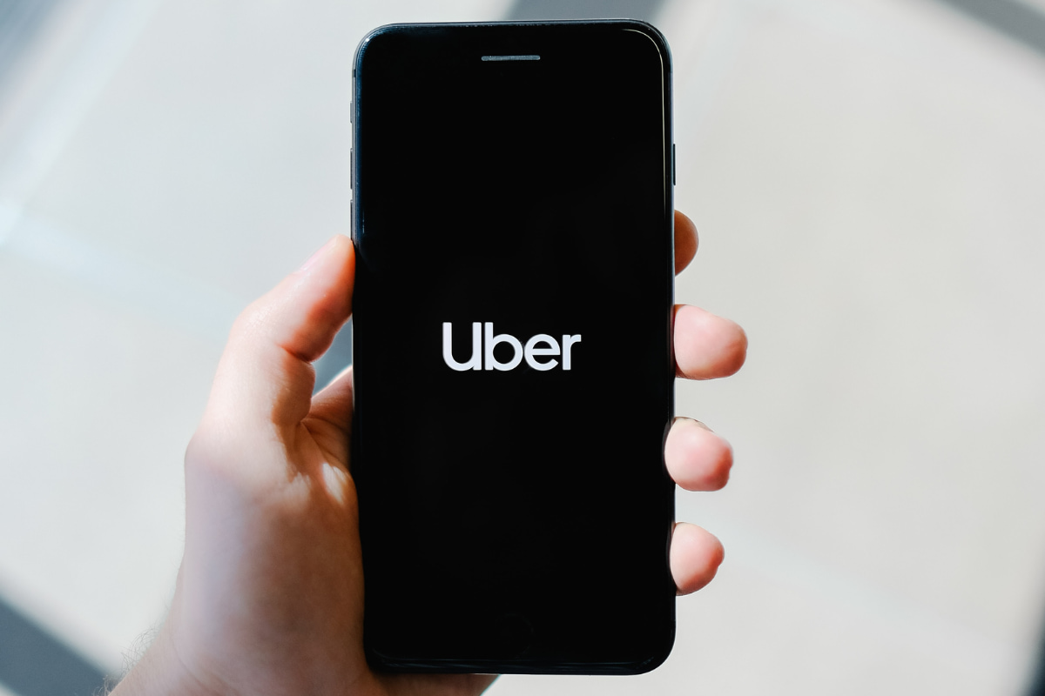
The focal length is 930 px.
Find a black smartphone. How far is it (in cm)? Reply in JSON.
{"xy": [514, 349], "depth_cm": 22.8}
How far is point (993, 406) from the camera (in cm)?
34.1
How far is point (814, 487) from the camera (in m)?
0.335
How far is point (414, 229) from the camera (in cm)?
22.6
